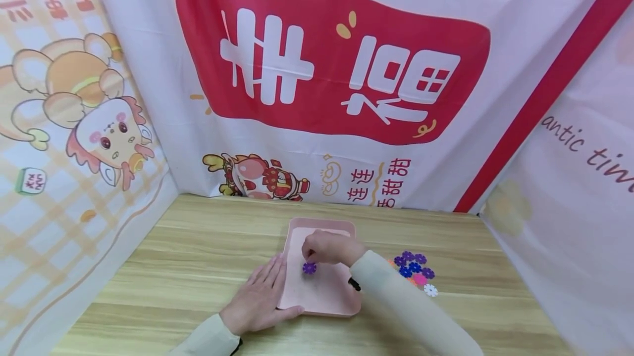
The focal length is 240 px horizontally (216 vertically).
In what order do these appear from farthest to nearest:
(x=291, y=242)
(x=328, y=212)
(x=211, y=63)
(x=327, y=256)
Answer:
(x=328, y=212) > (x=291, y=242) > (x=211, y=63) > (x=327, y=256)

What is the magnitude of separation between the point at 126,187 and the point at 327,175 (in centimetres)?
49.4

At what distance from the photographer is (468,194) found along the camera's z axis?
0.775 metres

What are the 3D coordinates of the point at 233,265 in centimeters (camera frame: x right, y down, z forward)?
(-22.5, 25.0, 60.5)

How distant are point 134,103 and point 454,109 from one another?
760mm

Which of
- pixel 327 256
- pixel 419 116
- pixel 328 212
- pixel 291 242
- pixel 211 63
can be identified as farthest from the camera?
pixel 328 212

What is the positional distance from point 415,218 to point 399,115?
15.19 inches

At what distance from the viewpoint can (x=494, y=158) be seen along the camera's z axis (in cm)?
67.9

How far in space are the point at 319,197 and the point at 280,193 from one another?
0.129m

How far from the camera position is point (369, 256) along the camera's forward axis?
0.427m

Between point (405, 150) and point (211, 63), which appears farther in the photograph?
point (405, 150)

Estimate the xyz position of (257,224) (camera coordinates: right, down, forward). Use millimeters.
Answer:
(-192, 155, 712)

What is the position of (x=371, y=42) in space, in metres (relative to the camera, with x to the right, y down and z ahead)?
(0.104, -0.312, 0.495)

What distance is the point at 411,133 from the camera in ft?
2.087

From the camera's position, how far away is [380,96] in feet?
1.870

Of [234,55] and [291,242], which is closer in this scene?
[234,55]

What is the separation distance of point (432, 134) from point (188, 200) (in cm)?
77.1

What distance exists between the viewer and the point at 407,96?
0.551 m

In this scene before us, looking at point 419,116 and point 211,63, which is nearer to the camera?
point 211,63

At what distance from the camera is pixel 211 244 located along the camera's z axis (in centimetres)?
64.5

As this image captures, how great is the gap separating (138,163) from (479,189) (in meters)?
0.951

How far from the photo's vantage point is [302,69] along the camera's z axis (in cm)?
52.3

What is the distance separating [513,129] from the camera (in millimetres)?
617
